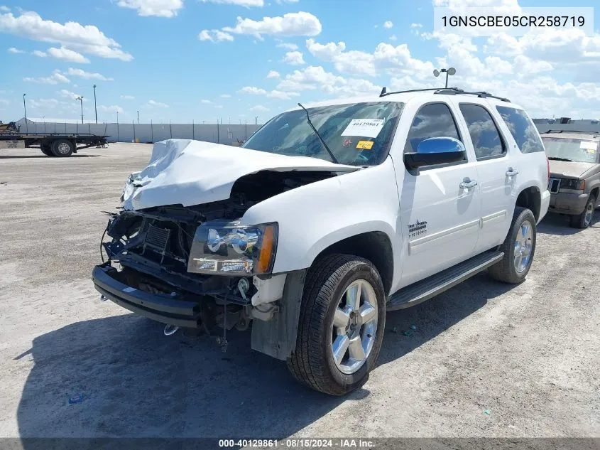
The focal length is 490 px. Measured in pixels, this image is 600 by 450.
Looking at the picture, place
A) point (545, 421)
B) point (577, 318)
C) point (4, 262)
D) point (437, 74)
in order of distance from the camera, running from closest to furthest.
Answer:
1. point (545, 421)
2. point (577, 318)
3. point (4, 262)
4. point (437, 74)

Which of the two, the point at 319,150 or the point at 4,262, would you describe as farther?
the point at 4,262

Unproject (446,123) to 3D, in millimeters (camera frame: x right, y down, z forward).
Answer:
(1311, -905, 4359)

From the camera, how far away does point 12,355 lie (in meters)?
3.81

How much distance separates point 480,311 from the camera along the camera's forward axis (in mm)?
4863

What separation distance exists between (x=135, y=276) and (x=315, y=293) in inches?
55.5

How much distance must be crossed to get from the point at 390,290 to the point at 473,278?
2641 millimetres

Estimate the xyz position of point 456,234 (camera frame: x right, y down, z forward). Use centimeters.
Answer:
(134, 9, 420)

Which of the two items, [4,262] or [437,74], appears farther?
[437,74]

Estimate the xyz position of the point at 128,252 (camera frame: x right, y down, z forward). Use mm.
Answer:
(-1314, 212, 3740)

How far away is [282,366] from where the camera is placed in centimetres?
368

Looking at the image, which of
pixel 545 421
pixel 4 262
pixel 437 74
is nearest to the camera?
pixel 545 421

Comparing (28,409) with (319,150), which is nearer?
(28,409)

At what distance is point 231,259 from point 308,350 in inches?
29.0

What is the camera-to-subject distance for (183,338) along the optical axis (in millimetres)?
4117

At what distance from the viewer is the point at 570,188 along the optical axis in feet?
28.6

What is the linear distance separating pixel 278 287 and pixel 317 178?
906 mm

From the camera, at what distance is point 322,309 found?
2.93 metres

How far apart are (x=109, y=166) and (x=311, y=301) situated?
20.5 meters

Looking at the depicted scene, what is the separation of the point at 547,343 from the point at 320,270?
7.70 ft

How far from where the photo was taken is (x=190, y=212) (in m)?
3.32

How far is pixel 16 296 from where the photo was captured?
5.03 metres

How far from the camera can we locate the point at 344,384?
316cm
